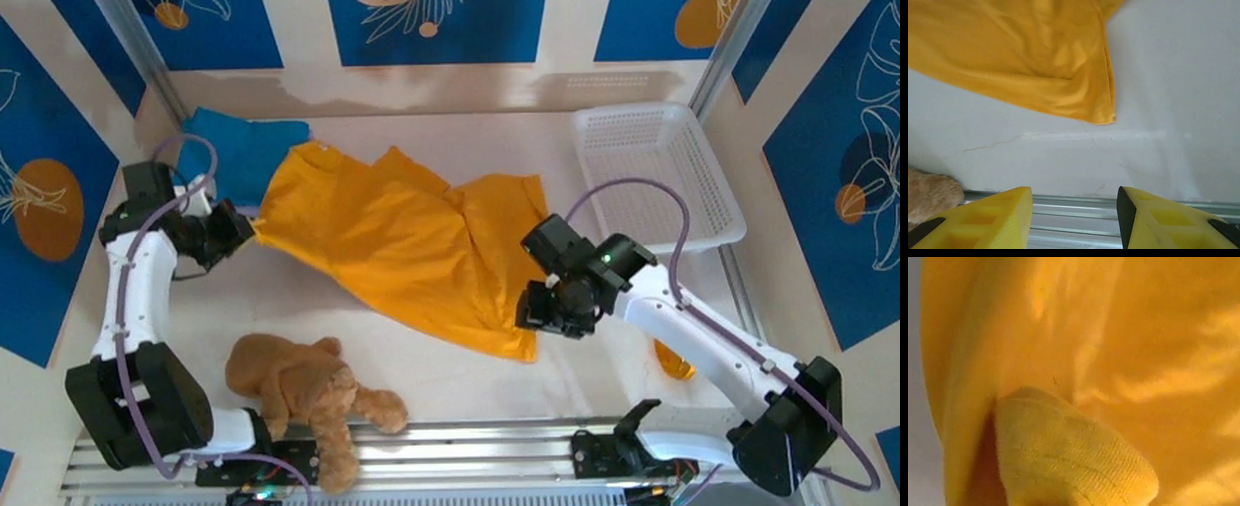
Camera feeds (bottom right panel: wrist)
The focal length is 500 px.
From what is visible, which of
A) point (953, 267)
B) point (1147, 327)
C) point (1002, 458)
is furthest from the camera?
point (1147, 327)

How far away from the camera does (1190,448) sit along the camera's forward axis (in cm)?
33.5

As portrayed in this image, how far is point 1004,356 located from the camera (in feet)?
0.454

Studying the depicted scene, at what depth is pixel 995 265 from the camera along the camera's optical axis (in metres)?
0.152

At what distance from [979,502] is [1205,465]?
0.254m

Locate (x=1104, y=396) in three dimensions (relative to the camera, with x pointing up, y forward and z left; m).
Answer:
(-0.009, 0.294, -0.017)

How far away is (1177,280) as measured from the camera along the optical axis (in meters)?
0.325

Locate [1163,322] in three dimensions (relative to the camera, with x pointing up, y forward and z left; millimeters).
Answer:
(37, 318, -56)

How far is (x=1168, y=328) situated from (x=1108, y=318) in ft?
0.151

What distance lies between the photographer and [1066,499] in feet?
0.329

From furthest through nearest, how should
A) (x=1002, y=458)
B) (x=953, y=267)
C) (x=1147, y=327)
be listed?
(x=1147, y=327)
(x=953, y=267)
(x=1002, y=458)

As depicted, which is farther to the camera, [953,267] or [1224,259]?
[1224,259]

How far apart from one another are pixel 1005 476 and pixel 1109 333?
0.200 meters

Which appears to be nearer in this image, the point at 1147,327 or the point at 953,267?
the point at 953,267

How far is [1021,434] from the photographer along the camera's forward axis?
112 mm

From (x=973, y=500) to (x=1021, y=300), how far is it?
0.203ft

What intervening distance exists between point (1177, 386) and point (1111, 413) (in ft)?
0.180

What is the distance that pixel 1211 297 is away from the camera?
1.095 feet

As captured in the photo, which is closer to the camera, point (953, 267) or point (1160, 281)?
point (953, 267)

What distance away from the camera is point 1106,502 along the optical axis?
10.4 cm

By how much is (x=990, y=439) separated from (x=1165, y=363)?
0.208m

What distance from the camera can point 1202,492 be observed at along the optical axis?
1.131 ft

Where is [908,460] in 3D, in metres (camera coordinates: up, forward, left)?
(-0.040, 0.242, 0.083)
